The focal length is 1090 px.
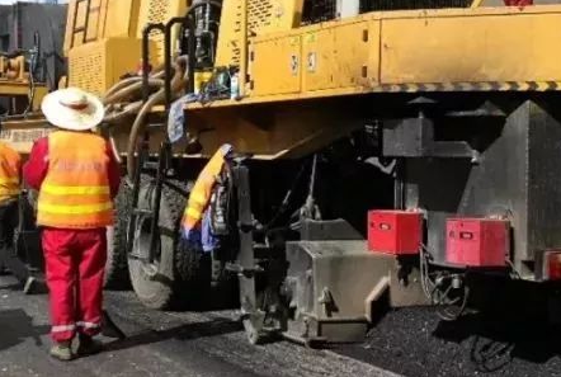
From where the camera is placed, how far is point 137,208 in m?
8.31

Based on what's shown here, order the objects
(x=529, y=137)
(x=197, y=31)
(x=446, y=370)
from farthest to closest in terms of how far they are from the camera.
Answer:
1. (x=197, y=31)
2. (x=446, y=370)
3. (x=529, y=137)

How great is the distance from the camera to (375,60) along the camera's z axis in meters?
5.23

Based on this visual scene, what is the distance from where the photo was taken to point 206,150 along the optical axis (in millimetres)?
7553

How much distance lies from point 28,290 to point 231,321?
88.9 inches

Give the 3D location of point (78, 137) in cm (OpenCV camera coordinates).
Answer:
(-130, -33, 693)

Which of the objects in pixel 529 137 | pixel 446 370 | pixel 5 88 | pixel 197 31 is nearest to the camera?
pixel 529 137

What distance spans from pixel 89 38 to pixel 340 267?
480 centimetres

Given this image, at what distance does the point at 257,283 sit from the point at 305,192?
65 centimetres

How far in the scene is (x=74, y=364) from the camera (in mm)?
6476

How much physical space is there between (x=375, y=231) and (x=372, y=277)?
0.61m

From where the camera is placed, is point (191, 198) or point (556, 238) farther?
point (191, 198)

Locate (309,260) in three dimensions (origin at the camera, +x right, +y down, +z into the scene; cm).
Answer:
(16, 41, 629)

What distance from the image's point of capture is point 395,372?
6252 mm

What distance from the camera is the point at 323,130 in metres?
6.17

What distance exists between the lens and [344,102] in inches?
239

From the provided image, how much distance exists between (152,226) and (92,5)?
9.56ft

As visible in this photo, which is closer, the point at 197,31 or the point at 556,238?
the point at 556,238

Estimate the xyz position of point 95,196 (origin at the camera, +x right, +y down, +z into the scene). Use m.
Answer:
(-1.16, 0.05, 6.78)

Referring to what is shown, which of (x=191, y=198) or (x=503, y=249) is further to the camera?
(x=191, y=198)

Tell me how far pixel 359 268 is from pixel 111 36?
13.5 ft

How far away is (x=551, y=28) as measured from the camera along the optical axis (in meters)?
4.88

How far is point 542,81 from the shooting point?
4.90 m
